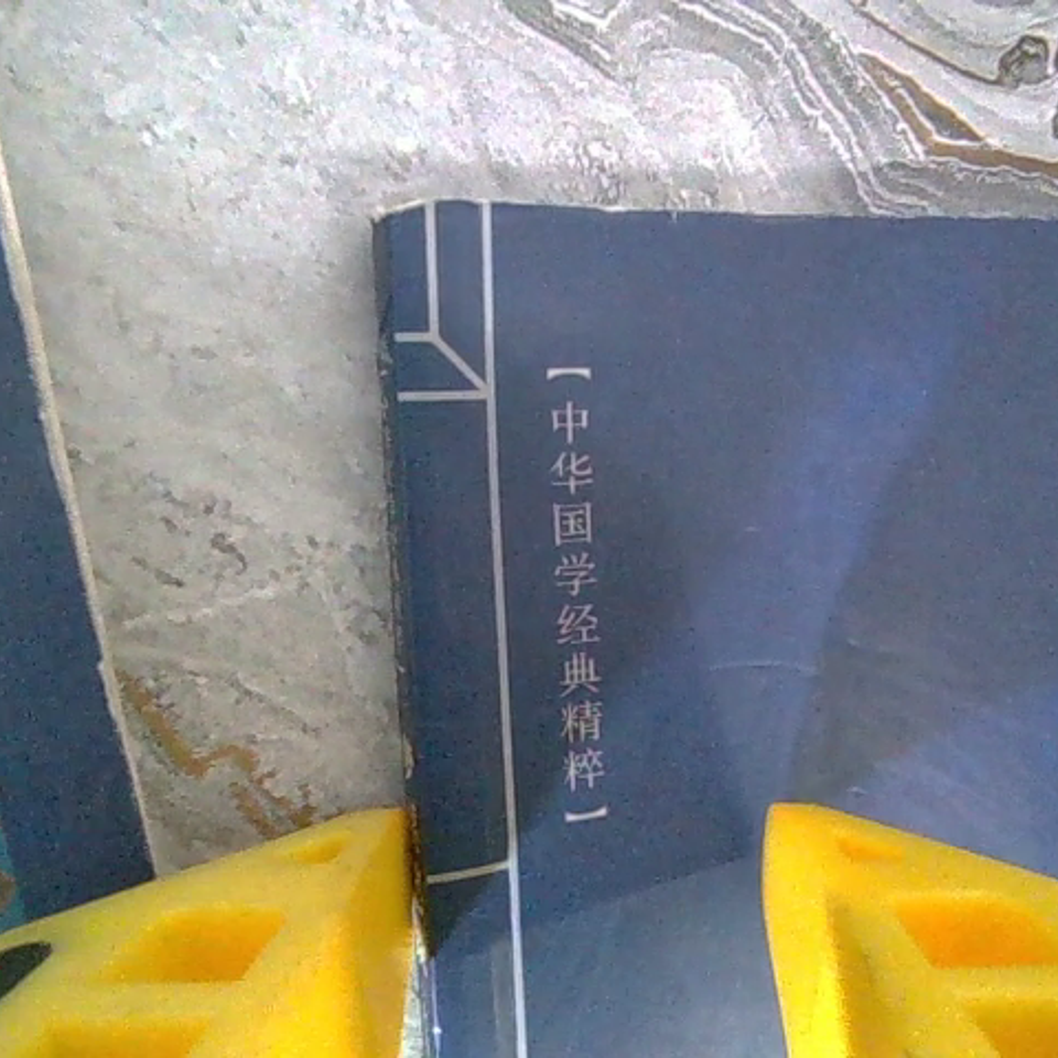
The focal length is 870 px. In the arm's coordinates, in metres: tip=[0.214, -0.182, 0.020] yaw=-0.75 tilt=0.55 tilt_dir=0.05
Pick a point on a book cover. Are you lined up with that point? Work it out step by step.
Book cover: pixel (867, 516)
Where the gripper would land: (585, 855)
Error right in the image ≈ 0.030 m
Error up in the image ≈ 0.036 m
Image right, in the arm's axes = (cos(yaw), sin(yaw)) = (cos(-0.75), sin(-0.75)) = (0.732, -0.682)
Image up, in the arm's axes = (-sin(yaw), cos(yaw)) = (0.682, 0.732)
Move = error right * image right + error up * image up = 0.030 * (0.732, -0.682) + 0.036 * (0.682, 0.732) = (0.047, 0.006) m
New position = tip + move = (0.214, -0.182) + (0.047, 0.006) = (0.261, -0.176) m
Distance to move = sqrt(0.047^2 + 0.006^2) = 0.047 m
Lined up (within 0.02 m)? 0.047 >= 0.02, so no
